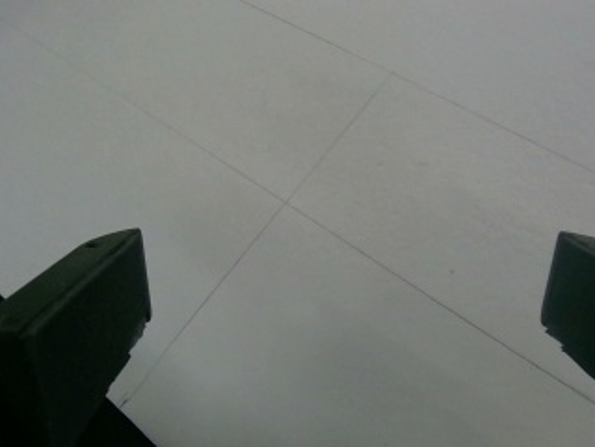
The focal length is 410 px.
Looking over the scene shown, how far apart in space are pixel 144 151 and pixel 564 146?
0.679 feet

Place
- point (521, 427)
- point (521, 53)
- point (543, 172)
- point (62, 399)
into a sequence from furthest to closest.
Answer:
point (521, 53) → point (543, 172) → point (521, 427) → point (62, 399)

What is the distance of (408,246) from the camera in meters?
0.177

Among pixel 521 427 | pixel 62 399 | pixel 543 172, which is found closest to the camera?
pixel 62 399

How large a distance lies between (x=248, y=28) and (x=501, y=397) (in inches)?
8.85

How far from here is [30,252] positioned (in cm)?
19.3

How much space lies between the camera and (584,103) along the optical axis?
197 millimetres

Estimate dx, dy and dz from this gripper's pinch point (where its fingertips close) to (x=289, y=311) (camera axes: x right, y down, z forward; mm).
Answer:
(-15, 31, 59)

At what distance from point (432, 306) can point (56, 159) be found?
198 millimetres

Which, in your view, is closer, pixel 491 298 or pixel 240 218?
pixel 491 298

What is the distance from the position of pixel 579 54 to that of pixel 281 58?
0.158 m

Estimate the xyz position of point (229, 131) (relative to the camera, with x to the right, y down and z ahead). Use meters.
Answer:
(-0.035, -0.047, 0.209)

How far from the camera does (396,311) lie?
6.58 inches

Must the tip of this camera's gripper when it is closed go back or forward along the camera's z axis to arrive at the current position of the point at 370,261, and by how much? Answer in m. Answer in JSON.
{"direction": "forward", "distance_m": 0.064}

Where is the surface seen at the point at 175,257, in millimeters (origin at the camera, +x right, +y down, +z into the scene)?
(-55, 16, 185)

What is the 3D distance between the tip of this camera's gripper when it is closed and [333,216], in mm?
74

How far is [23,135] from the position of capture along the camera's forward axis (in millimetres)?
219

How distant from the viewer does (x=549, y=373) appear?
15.3 centimetres

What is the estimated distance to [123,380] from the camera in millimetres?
166

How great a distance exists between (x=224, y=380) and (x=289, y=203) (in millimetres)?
82

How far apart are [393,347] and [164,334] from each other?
0.314ft

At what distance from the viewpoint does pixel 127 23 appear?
24.5 cm

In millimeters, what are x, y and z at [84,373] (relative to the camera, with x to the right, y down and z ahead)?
(-36, 26, 69)

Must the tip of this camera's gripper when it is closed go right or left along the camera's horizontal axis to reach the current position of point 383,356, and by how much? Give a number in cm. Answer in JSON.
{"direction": "right", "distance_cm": 2.3}

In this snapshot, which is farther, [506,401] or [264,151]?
[264,151]

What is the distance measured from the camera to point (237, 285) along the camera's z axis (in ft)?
0.582
